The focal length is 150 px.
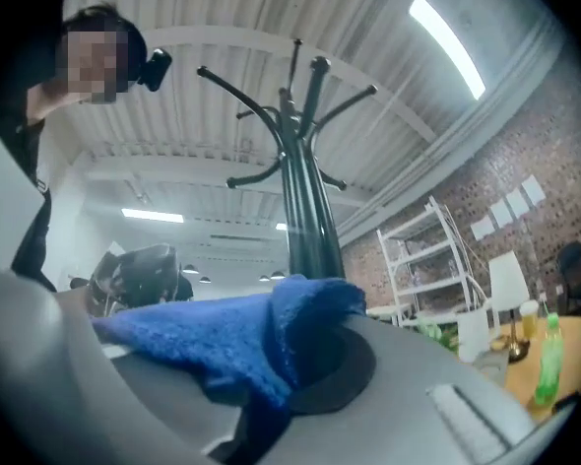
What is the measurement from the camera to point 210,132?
4.968 feet

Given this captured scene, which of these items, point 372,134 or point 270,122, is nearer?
point 270,122

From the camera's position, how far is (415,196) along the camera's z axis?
2.128 metres

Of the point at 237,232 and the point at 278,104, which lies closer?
the point at 278,104

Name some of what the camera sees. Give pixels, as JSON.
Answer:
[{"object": "pole", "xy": [308, 215]}, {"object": "cloth", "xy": [254, 338]}]

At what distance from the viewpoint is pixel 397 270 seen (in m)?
2.396

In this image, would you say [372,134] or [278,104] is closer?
[278,104]

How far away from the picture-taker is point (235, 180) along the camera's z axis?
0.257 metres

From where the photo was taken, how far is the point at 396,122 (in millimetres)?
1475

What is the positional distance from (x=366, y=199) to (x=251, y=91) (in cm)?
261.7

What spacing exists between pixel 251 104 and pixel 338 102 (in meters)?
1.800

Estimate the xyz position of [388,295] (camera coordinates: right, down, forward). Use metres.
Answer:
(1.936, 1.249, 2.528)

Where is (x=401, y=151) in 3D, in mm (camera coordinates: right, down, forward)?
(1840, -1321, 1923)

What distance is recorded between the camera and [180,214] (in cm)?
304.2

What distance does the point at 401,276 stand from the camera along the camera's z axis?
7.568 ft

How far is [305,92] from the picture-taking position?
1.213 metres

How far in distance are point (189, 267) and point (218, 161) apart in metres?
3.853

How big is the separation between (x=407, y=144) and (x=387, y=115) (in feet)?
2.348
